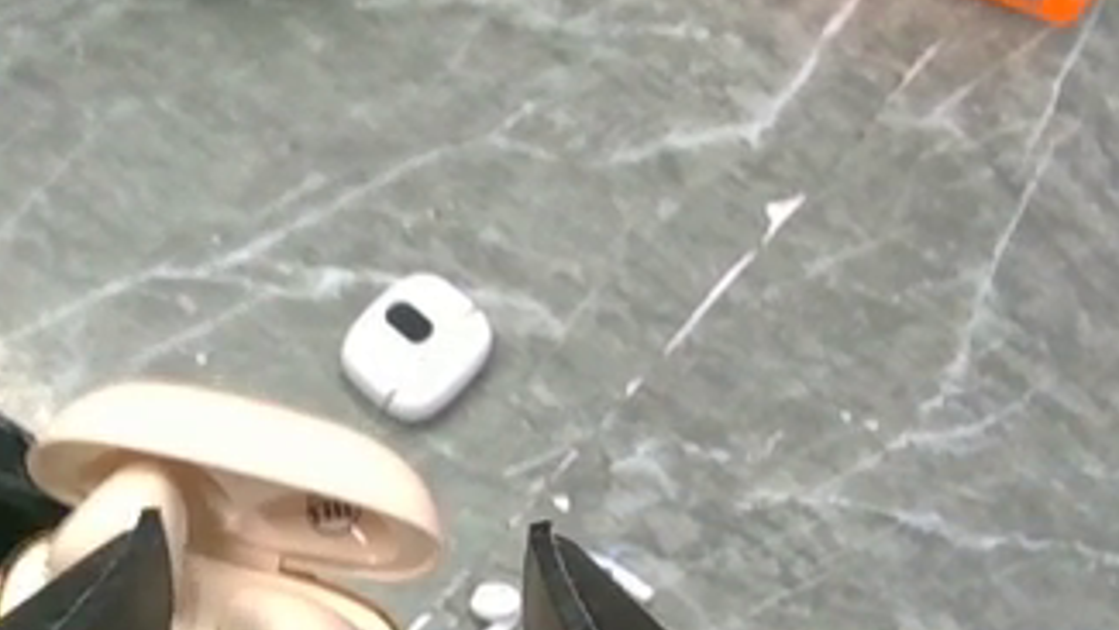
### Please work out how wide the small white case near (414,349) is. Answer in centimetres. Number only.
5.3

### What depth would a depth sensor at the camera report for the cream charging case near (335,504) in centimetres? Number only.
16.8

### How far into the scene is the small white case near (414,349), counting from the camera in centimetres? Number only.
48.8

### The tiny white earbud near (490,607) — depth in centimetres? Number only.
47.2

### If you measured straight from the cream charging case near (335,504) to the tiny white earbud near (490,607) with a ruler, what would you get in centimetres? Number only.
31.3

